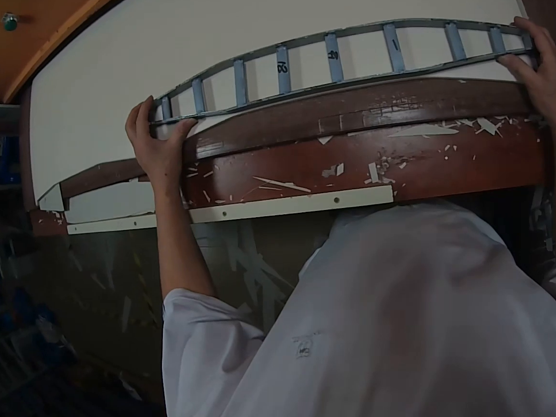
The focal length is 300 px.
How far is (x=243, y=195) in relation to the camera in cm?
46.6

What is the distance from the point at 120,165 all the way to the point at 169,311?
13.08 inches

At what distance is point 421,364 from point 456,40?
35.8cm

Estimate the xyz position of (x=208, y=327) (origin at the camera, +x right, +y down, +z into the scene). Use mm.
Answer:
(-93, 150, 347)

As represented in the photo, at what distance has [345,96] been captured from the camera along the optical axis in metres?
0.36

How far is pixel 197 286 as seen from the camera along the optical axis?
1.310 feet

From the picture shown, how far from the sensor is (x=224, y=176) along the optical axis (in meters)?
0.47

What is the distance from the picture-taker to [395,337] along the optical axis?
0.19m

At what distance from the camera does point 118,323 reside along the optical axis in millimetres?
2375

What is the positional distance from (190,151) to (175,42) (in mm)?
712

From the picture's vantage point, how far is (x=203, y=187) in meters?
0.49

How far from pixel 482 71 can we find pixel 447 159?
132mm

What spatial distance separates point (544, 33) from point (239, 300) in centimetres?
176.1

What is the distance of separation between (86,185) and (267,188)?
45.8 cm

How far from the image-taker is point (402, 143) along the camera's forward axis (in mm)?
368

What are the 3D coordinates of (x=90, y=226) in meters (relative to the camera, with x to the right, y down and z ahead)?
(-0.470, 0.047, 0.621)

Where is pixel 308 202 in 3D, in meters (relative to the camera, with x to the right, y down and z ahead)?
(0.042, -0.008, 0.405)

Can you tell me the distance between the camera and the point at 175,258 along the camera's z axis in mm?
408
